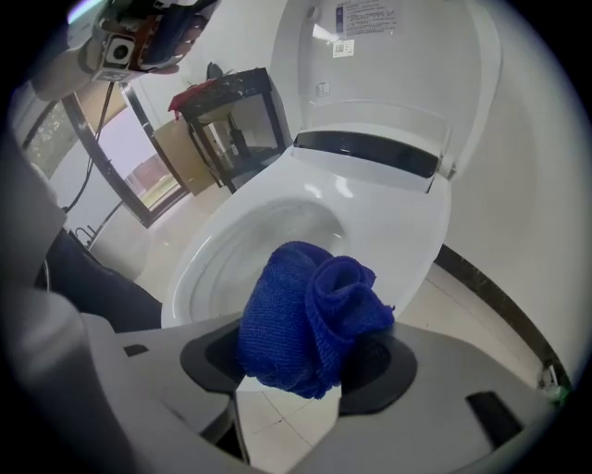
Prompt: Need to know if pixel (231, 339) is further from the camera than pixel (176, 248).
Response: nope

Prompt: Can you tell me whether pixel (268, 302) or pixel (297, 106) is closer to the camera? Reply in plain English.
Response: Pixel (268, 302) is nearer the lens.

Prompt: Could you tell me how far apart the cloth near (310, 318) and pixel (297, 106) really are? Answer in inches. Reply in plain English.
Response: ~17.6 inches

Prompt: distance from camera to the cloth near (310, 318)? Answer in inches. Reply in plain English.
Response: 2.7 inches from the camera.

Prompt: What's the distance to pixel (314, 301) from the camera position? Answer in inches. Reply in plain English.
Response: 2.8 inches or so.

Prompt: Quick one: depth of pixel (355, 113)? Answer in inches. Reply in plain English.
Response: Its depth is about 9.3 inches.

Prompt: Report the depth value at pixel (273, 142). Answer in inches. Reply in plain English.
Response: 36.8 inches.

